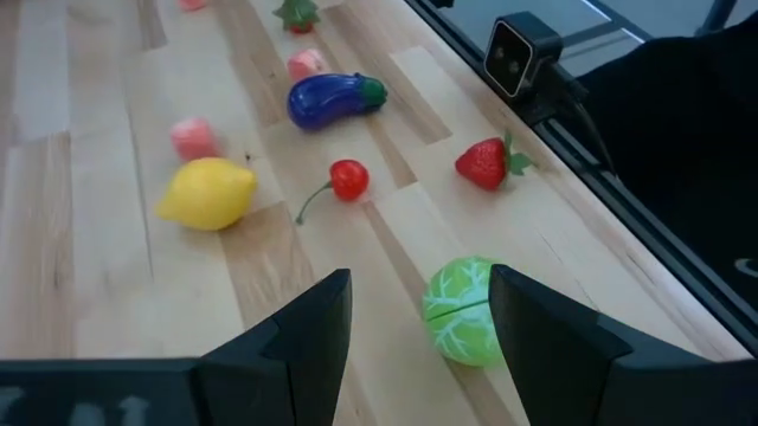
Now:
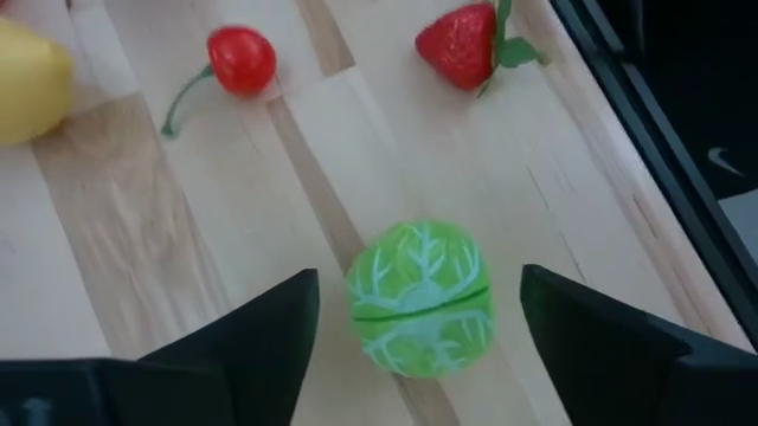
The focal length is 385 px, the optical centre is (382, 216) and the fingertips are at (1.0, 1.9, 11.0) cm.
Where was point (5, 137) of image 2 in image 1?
[209, 225]
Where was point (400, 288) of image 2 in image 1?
[459, 291]
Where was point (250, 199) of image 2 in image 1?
[351, 261]
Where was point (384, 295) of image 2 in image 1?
[448, 296]
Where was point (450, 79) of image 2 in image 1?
[479, 185]
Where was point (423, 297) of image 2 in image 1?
[474, 295]
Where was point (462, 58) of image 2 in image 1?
[485, 168]
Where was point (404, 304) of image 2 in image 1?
[462, 300]
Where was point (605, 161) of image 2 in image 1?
[601, 233]
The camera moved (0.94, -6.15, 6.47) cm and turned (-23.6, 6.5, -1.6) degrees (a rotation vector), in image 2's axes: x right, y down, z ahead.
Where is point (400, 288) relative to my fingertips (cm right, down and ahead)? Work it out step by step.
In image 1: (459, 291)
Lens distortion: small
Without the rotation = (459, 291) rotated by (23.6, -6.5, 1.6) degrees = (414, 132)
Parallax in y = 132 - 288 = -156 px
Pixels from centre = 132 - 216 = -84 px
Depth = (focal length * move down - pixels from centre * move ahead) / parallax = (385 * (-6.15) - (-84) * 6.47) / (-156) = (-2367.75 - (-543.48)) / (-156) = -1824.27 / (-156) = 11.7 cm
Right of the camera = (x - centre x) * depth / focal length = (400 - 382) * 11.7 / 385 = 0.5 cm
Down from the camera = (y - centre y) * depth / focal length = (288 - 216) * 11.7 / 385 = 2.2 cm
Offset = (right, down, depth) - fingertips = (0.5, 2.2, 11.7) - (1.0, 1.9, 11.0) = (-0.5, 0.3, 0.7) cm
Between the fingers? maybe
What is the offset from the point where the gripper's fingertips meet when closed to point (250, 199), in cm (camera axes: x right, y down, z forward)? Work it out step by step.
In image 1: (351, 261)
Lens distortion: small
Without the rotation = (351, 261) rotated by (23.6, -6.5, 1.6) degrees = (305, 96)
Parallax in y = 96 - 199 = -103 px
Pixels from centre = 96 - 216 = -120 px
Depth = (focal length * move down - pixels from centre * move ahead) / parallax = (385 * (-6.15) - (-120) * 6.47) / (-103) = (-2367.75 - (-776.4)) / (-103) = -1591.35 / (-103) = 15.4 cm
Right of the camera = (x - centre x) * depth / focal length = (250 - 382) * 15.4 / 385 = -5.3 cm
Down from the camera = (y - centre y) * depth / focal length = (199 - 216) * 15.4 / 385 = -0.7 cm
Offset = (right, down, depth) - fingertips = (-5.3, -0.7, 15.4) - (1.0, 1.9, 11.0) = (-6.3, -2.6, 4.4) cm
Between the fingers? no
